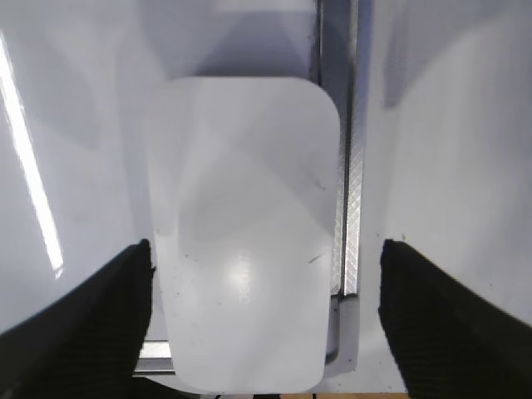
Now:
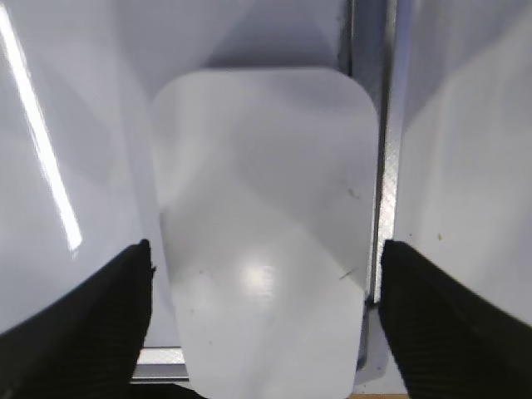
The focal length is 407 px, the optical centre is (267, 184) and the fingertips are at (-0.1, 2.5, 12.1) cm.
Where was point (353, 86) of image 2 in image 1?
[322, 95]
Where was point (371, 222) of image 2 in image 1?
[335, 214]
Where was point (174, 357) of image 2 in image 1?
[159, 351]
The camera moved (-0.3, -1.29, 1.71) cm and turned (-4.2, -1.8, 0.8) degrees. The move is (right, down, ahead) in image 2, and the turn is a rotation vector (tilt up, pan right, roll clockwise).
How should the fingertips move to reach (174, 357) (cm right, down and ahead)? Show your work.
In image 1: (159, 351)
Lens distortion: small
Without the rotation = (159, 351) rotated by (4.2, 1.8, -0.8) degrees = (177, 317)
Disparity in y = 317 − 357 = -40 px
Pixels from centre = 317 − 184 = 133 px
Depth = (focal length × move down − pixels from centre × move ahead) ÷ disparity = (407 × (-1.29) − 133 × 1.71) ÷ (-40) = (-525.03 − 227.43) ÷ (-40) = -752.46 ÷ (-40) = 18.8 cm
Right of the camera = (x − centre x) × depth ÷ focal length = (174 − 267) × 18.8 ÷ 407 = -4.3 cm
Down from the camera = (y − centre y) × depth ÷ focal length = (357 − 184) × 18.8 ÷ 407 = 8.0 cm
From the fingertips = (right, down, depth) − fingertips = (-4.3, 8.0, 18.8) − (-0.1, 2.5, 12.1) = (-4.2, 5.5, 6.7) cm
Is that point where the fingertips would close? no
